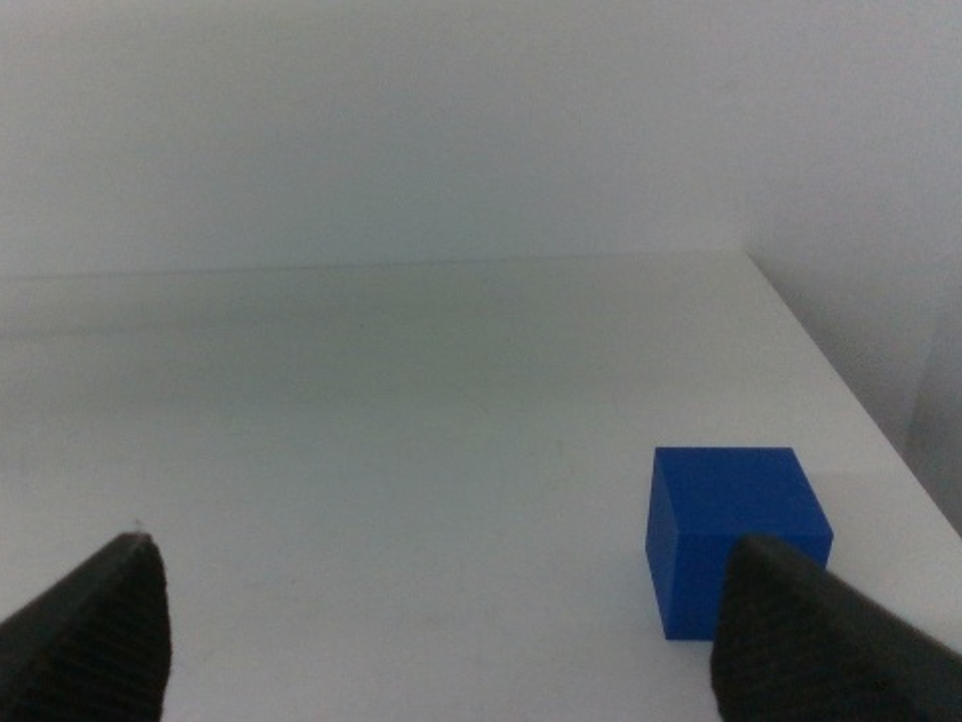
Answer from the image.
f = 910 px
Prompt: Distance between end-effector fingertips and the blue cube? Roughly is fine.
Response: 0.24 m

